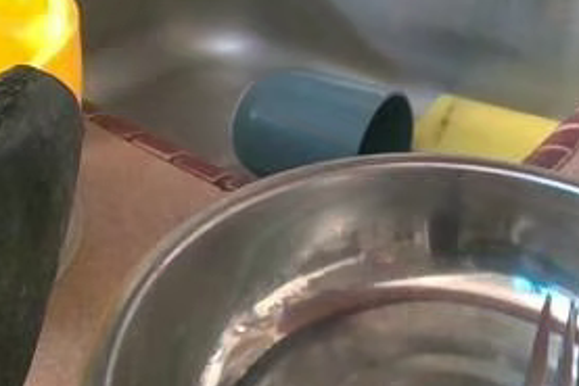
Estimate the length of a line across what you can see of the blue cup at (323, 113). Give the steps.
Physical size ≈ 10.6 cm
Edge pixels: (232, 130), (405, 99)
Apparent size = √((405 - 232)² + (130 - 99)²) = 176 px
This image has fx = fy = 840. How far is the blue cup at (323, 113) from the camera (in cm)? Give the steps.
Depth = focal length · physical size / apparent size = 840 · 10.6 / 176 = 50.6 cm
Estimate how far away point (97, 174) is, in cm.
26.6
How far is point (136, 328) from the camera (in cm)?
16.6
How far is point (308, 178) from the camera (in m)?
0.211
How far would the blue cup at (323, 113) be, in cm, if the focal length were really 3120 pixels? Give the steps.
Depth = focal length · physical size / apparent size = 3120 · 10.6 / 176 = 187.9 cm
